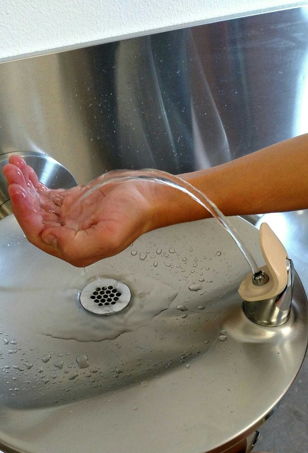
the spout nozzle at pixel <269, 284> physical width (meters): 0.049
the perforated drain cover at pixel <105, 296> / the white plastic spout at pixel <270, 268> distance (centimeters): 19.3
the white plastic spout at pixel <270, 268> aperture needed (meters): 0.038
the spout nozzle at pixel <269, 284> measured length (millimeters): 95
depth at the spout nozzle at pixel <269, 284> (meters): 0.650
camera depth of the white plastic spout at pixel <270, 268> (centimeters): 64.0
